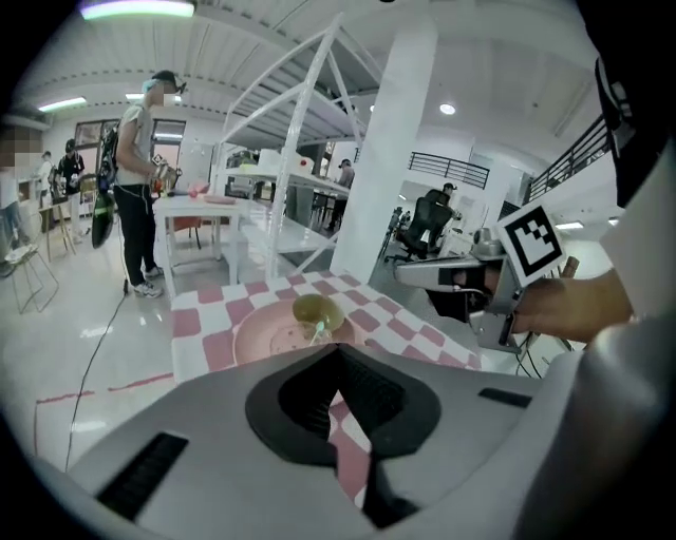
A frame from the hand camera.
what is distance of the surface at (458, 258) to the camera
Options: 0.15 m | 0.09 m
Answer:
0.15 m
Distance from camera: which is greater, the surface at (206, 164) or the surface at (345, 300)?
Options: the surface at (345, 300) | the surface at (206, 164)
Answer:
the surface at (206, 164)
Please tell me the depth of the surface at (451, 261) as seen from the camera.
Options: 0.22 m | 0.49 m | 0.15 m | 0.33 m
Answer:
0.15 m
